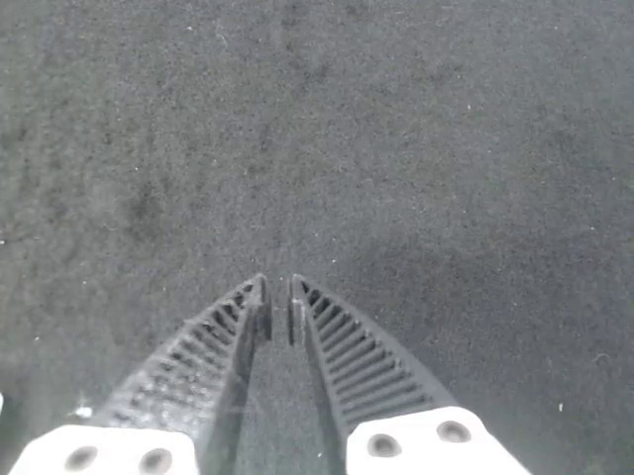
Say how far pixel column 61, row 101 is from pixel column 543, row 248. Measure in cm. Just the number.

20.3

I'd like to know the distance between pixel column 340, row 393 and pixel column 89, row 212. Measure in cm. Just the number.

13.5

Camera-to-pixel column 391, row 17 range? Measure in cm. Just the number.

19.4

